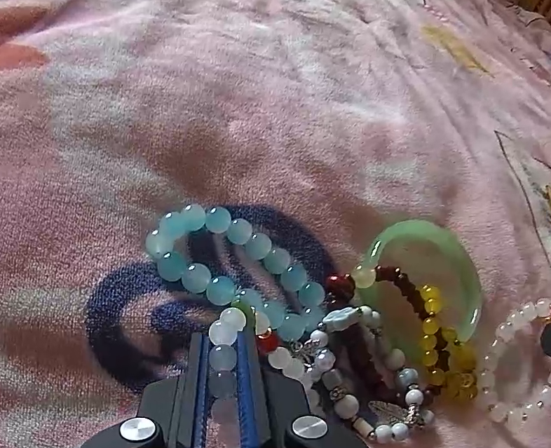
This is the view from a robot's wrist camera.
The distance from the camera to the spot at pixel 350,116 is 286 mm.
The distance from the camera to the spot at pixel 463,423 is 177 mm.
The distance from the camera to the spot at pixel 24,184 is 163 mm.
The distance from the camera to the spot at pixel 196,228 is 186 mm.
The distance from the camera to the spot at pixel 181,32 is 302 mm.
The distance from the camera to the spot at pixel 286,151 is 234 mm.
